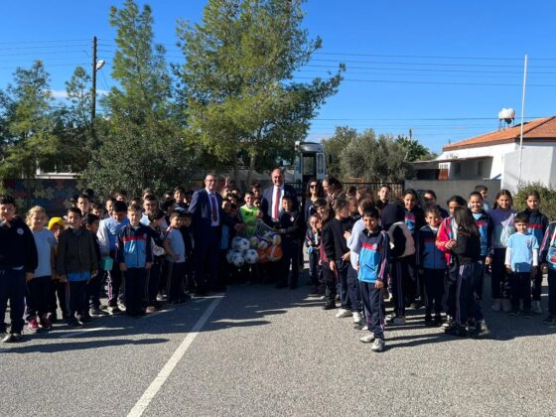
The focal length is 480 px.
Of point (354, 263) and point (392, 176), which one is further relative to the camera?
point (392, 176)

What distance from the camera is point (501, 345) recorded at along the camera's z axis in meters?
5.23

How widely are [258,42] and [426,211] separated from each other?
50.6ft

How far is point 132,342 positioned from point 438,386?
3.27 meters

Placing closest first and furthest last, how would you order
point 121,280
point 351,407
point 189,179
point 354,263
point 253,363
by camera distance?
point 351,407 < point 253,363 < point 354,263 < point 121,280 < point 189,179

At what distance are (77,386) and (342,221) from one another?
12.0 feet

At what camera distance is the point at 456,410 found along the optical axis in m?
3.72

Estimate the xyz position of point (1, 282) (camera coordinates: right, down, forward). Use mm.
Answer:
(-3049, 815, 5329)

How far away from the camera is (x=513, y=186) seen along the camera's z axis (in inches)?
1034

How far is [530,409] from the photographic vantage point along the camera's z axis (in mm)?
3752

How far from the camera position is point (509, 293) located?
6.60 m

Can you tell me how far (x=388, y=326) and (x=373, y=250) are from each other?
1263 mm

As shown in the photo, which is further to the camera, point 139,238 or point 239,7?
point 239,7

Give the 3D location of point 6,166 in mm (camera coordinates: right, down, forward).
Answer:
(-11589, -1802, 20626)

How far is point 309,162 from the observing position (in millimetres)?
25540

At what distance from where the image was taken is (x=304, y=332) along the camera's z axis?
574 centimetres

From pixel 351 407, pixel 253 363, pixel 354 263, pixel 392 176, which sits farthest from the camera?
pixel 392 176

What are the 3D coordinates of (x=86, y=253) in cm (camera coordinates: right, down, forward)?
(-242, 57, 610)

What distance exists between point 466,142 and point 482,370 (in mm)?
39336

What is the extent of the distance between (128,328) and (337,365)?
2739 millimetres

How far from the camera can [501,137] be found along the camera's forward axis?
111 ft

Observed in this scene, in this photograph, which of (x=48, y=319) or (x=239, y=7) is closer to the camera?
(x=48, y=319)

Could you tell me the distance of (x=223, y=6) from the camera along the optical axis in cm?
2095
